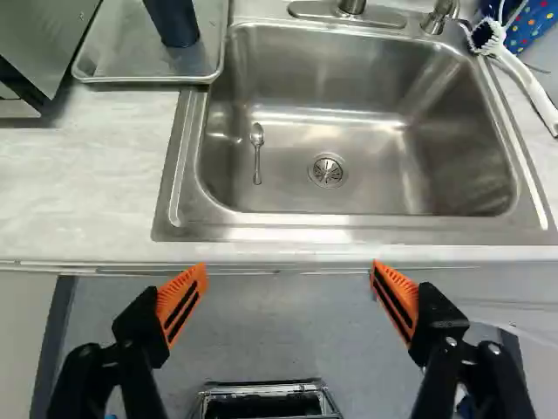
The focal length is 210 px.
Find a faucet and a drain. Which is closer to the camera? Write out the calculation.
Faucet: at (440, 17), depth ~ 41.5 cm
Drain: at (326, 170), depth ~ 56.1 cm
Compare the depths: 41.5 < 56.1
Answer: faucet
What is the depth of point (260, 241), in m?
0.287
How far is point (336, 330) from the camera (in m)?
1.045
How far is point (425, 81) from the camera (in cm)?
50.1
